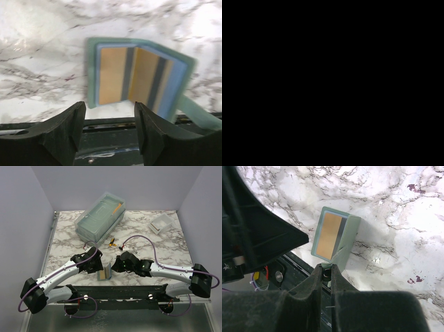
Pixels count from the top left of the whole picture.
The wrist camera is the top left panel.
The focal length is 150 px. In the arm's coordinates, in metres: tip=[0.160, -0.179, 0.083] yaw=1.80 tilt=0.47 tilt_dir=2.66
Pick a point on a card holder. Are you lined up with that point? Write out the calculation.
Card holder: at (92, 70)
Going straight down, the gripper lands at: (96, 78)
Error right in the picture ~ -0.004 m
Error up in the picture ~ 0.009 m
Picture right, in the arm's axes = (cos(yaw), sin(yaw)) = (cos(1.80), sin(1.80)) = (-0.227, 0.974)
Picture up, in the arm's axes = (-sin(yaw), cos(yaw)) = (-0.974, -0.227)
Move = error right * picture right + error up * picture up = -0.004 * (-0.227, 0.974) + 0.009 * (-0.974, -0.227) = (-0.008, -0.006) m
Target = tip + move = (0.160, -0.179) + (-0.008, -0.006) = (0.152, -0.185) m
Distance to move = sqrt((-0.008)**2 + (-0.006)**2) = 0.010 m
Lined up (within 0.02 m)? 0.010 < 0.02, so yes
